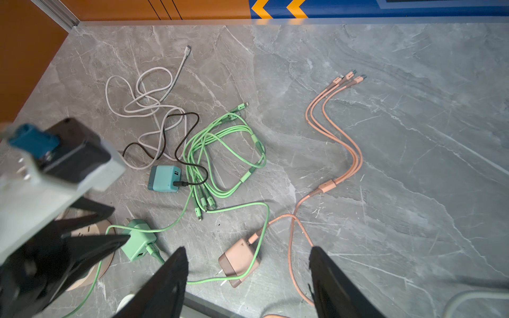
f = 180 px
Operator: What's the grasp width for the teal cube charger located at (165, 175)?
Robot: My estimate is 4.9 cm.
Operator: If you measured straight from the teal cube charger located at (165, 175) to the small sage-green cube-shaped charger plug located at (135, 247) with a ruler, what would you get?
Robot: ~11.1 cm
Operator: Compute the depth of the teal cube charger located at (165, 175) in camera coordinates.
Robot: It's 30.2 cm away.
